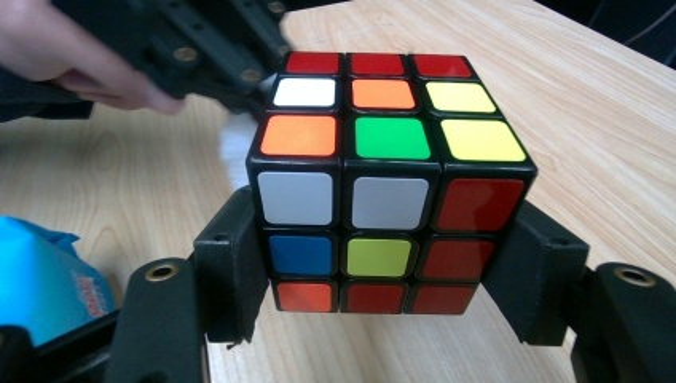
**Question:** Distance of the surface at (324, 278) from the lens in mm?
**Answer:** 79 millimeters

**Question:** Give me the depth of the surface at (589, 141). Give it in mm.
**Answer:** 251 millimeters

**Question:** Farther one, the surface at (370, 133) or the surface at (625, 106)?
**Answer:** the surface at (625, 106)

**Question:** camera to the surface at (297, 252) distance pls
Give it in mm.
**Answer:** 74 millimeters

